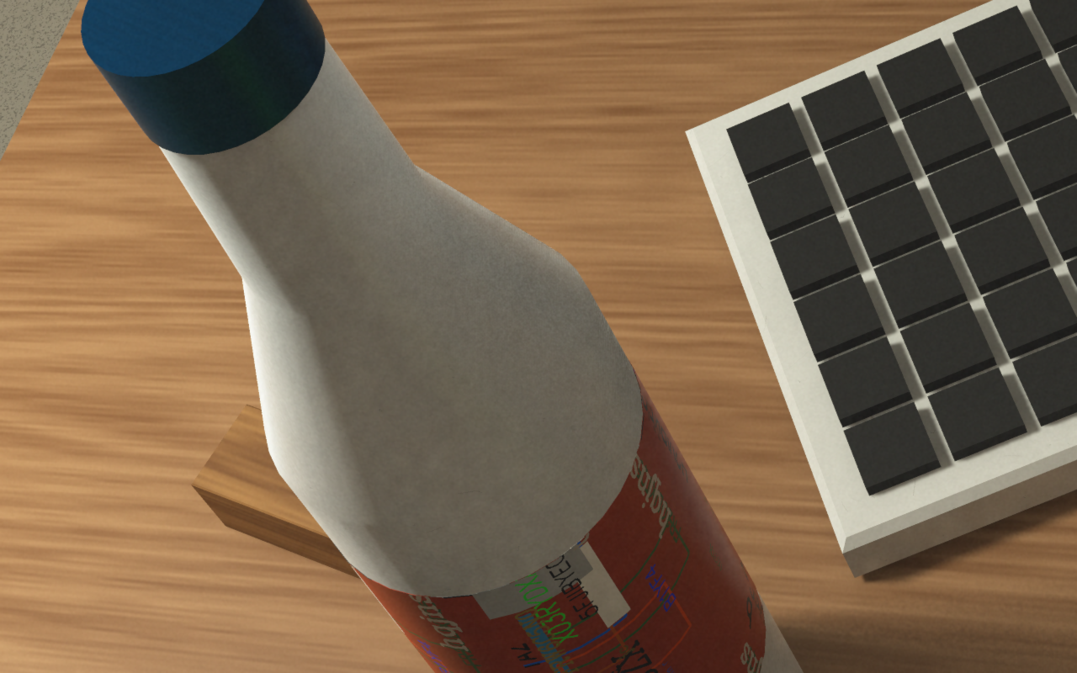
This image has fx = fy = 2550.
[request] In this image, which is closer: the bottle at (432, 369) or the surface at (45, 487)?
[reply] the bottle at (432, 369)
[request] Tell me how far into the scene the surface at (841, 472) sits, measured from the camera.
[reply] 54 centimeters
[request] Ranking the surface at (1019, 78) and the surface at (560, 384) by distance from the camera, which comes out farther?
[reply] the surface at (1019, 78)
[request] Could you estimate how far the surface at (330, 556) is from the camera?
[reply] 58 centimeters
[request] Depth of the surface at (1056, 573) from the viewer?
[reply] 52 centimeters
[request] depth of the surface at (878, 498)
[reply] 53 centimeters
[request] how far between the surface at (878, 498) and the bottle at (432, 369)
[reply] 16 centimeters
